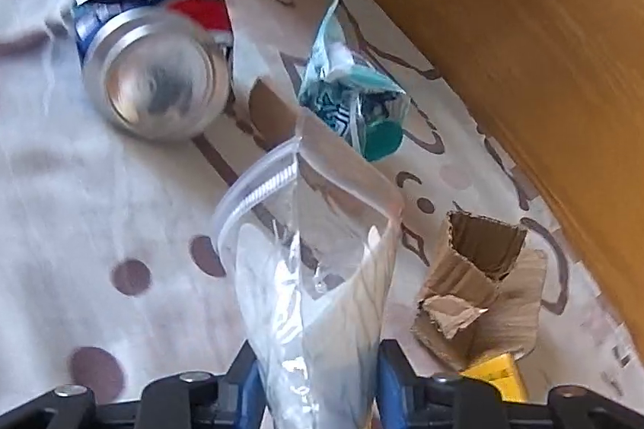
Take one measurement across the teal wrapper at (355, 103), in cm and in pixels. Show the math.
Actual size ~ 8.2 cm
Opposite edges: (313, 41), (390, 154)
Size in the image = sqrt((390 - 313)**2 + (154 - 41)**2) = 137 px
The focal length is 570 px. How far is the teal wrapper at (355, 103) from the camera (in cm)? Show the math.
Depth = focal length * actual size / size in the image = 570 * 8.2 / 137 = 34.1 cm
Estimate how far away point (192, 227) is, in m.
0.236
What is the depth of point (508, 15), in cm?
54.3
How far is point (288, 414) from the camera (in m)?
0.118
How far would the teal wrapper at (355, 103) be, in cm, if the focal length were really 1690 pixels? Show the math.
Depth = focal length * actual size / size in the image = 1690 * 8.2 / 137 = 101.2 cm
